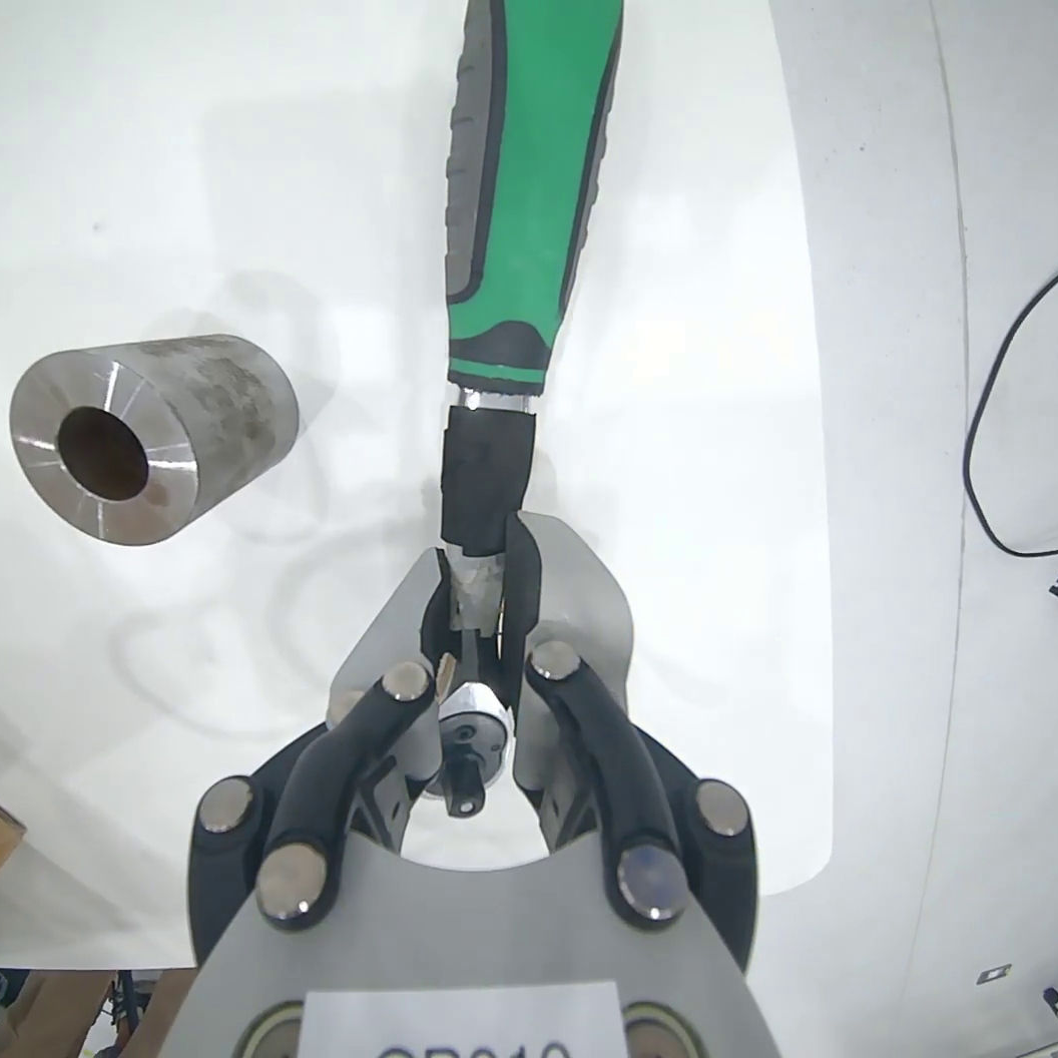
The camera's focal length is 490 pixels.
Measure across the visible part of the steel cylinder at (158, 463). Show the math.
Physical size: about 3.9 cm
Endpoints: (145, 342), (167, 538)
Size in pixels = sqrt((167 - 145)^2 + (538 - 342)^2) = 197 px
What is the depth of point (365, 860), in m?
0.063
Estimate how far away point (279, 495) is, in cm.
14.7
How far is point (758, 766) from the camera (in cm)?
19.2
